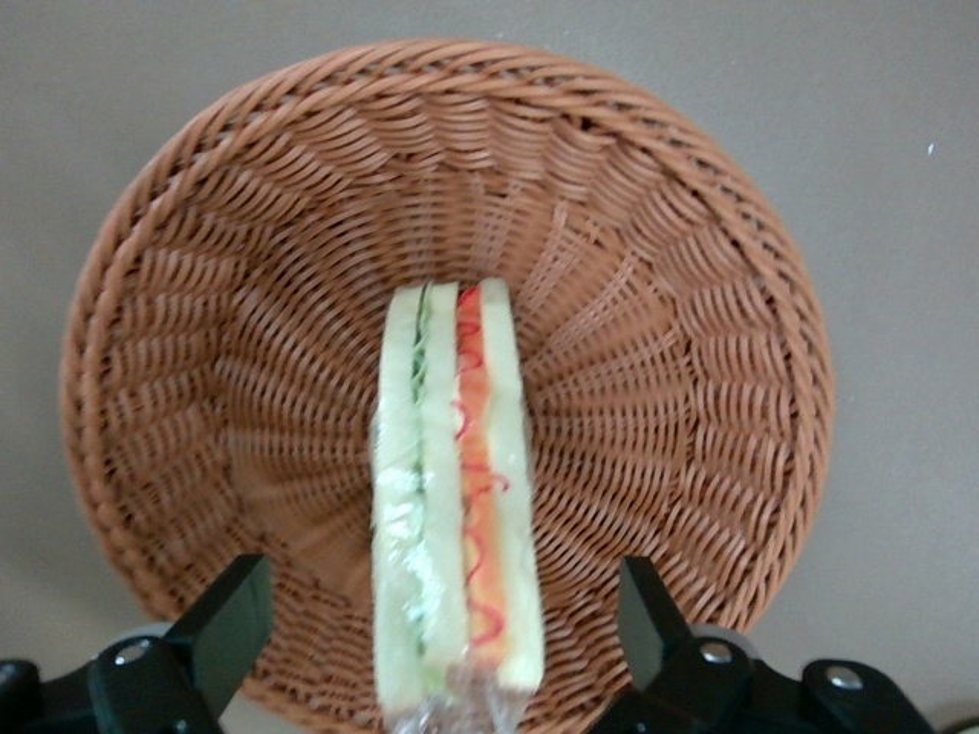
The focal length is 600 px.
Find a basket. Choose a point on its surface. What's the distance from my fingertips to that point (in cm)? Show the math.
Where the fingertips would meet: pixel (449, 565), depth ≈ 16.3 cm
Basket: pixel (364, 172), depth ≈ 23.6 cm
Ahead = object depth - fingertip depth = 23.6 - 16.3 = 7.3 cm
Right of the fingertips ≈ -3.9 cm
Down from the fingertips ≈ -13.3 cm
Straight-line distance = √(ahead² + right² + down²) = √(7.3² + (-3.9)² + (-13.3)²) = 15.7 cm
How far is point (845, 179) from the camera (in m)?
0.25
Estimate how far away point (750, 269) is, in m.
0.21
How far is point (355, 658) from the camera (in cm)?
28.2
